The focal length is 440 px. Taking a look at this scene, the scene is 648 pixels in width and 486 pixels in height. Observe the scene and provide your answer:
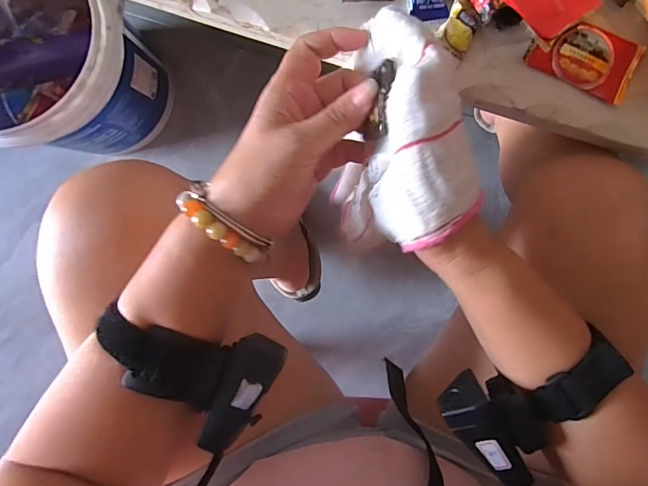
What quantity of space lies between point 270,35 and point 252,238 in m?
0.17

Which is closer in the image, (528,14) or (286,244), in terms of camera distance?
(528,14)

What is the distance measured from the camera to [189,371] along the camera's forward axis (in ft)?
0.94

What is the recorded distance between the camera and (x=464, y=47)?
306 millimetres

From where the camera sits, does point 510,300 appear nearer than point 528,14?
Yes

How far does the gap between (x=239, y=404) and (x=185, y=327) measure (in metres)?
0.06

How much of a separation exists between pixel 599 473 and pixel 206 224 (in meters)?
0.27

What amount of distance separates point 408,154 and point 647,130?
8.63 inches

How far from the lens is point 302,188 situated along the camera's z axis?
269 mm

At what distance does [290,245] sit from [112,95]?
0.32 m

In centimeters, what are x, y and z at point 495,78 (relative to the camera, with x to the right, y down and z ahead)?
(13.1, -12.5, 31.3)

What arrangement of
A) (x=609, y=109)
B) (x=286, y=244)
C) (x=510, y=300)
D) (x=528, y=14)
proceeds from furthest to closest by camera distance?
(x=286, y=244), (x=609, y=109), (x=528, y=14), (x=510, y=300)

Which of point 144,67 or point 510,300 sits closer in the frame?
point 510,300

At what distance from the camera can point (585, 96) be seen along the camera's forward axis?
11.91 inches

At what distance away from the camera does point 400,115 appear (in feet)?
0.71

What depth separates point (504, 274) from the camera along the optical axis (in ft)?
0.81

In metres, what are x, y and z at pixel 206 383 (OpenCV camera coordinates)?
(-0.070, 0.085, 0.294)

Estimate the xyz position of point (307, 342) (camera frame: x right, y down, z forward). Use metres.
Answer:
(-0.023, 0.170, 0.807)

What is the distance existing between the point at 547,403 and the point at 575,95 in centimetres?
21.7

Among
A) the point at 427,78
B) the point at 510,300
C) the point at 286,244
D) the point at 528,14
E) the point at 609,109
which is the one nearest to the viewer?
the point at 427,78

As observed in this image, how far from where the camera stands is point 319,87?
0.28 m

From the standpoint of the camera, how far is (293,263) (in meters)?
0.67

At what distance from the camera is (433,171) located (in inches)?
8.61
